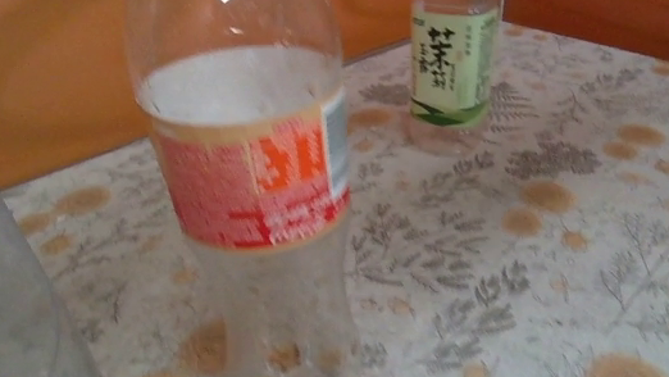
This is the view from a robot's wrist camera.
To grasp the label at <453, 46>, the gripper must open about 6.0 cm.
